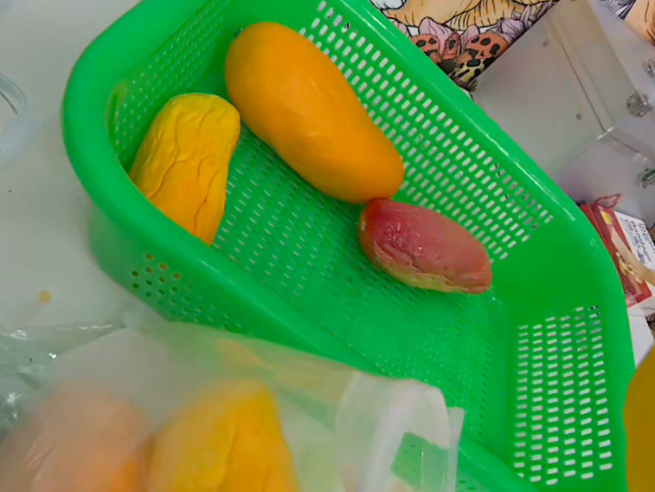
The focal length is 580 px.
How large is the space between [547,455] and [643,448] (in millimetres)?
278

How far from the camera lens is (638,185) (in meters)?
0.630

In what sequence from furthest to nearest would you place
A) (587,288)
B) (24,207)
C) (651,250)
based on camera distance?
(651,250)
(587,288)
(24,207)

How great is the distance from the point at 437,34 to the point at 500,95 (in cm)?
10.0

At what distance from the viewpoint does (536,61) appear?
60.9cm

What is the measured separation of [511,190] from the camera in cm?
45.9

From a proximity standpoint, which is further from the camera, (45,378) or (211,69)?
(211,69)

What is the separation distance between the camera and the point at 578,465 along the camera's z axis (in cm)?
37.2

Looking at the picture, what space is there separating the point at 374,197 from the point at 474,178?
0.094 metres

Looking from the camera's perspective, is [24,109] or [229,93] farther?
[229,93]

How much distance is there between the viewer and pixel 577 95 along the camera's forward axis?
1.844 feet

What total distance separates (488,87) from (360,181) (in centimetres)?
32.9

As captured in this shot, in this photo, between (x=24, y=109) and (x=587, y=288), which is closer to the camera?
(x=24, y=109)

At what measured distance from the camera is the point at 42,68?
0.350 meters

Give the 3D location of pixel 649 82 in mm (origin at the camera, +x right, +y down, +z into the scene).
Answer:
(326, -155, 558)

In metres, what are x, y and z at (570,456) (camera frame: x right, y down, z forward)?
(0.162, 0.129, 0.381)

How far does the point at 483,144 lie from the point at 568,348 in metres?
0.161

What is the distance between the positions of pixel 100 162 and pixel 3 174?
10.8cm

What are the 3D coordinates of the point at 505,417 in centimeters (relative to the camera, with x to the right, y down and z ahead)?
(13.6, 11.9, 43.6)

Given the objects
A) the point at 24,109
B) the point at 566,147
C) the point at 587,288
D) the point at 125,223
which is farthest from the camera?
the point at 566,147

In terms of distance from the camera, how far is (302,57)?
1.268ft

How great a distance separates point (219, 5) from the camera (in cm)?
35.6

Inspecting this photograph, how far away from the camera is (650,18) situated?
0.640 metres
